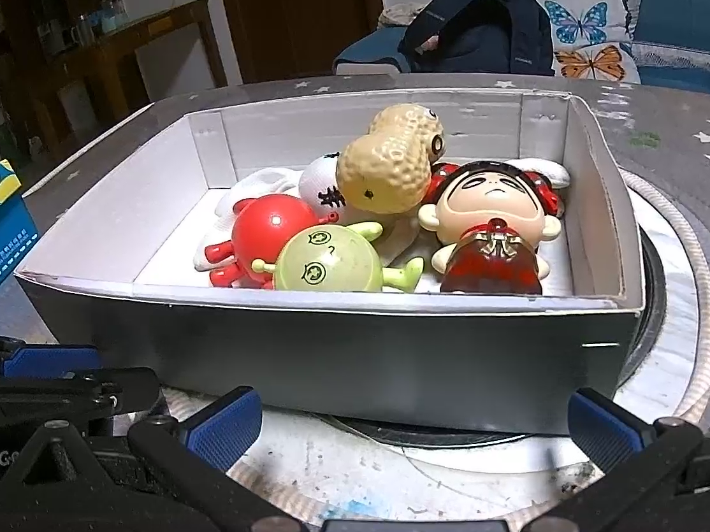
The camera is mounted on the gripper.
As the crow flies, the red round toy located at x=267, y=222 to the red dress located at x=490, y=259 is 4.4 inches.
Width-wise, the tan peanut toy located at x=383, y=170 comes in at 1.5 inches.
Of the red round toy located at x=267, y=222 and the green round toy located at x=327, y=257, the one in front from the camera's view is the green round toy.
